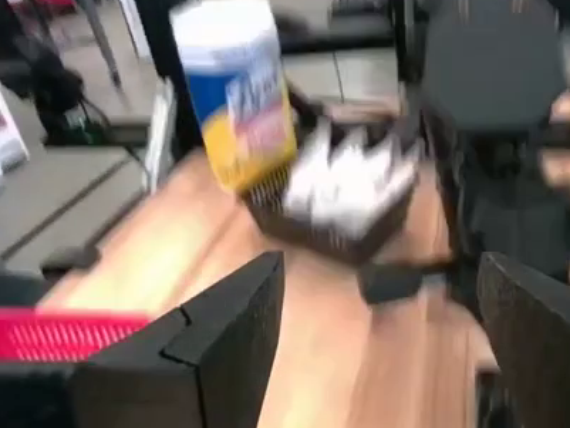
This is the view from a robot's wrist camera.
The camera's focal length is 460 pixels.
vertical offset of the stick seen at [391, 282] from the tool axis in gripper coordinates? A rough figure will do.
You'd move 9 cm down.

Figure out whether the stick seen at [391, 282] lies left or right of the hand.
Right.

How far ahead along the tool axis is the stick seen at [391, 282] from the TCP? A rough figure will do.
Close to 13 cm.

